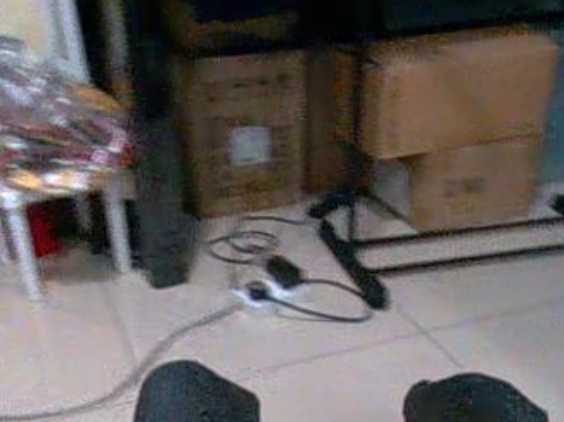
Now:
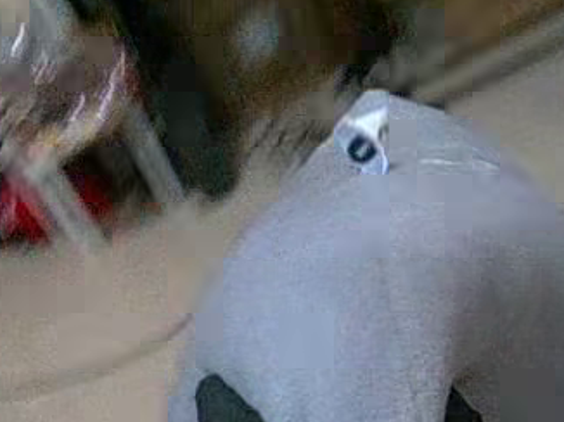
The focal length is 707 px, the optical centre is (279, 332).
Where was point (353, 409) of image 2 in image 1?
out of view
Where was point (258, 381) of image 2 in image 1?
out of view
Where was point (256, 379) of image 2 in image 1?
out of view
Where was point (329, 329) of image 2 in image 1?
out of view
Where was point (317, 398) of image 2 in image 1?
out of view
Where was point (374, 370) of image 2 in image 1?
out of view
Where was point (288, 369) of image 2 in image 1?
out of view
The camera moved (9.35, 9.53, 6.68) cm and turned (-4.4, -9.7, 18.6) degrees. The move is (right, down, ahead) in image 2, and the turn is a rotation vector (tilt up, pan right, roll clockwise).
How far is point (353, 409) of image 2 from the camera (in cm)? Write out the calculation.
Match in image 1: out of view, so can't triangulate
Estimated depth ≈ 6.5 cm
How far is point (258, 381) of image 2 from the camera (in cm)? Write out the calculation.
Match in image 1: out of view, so can't triangulate
Estimated depth ≈ 7.7 cm
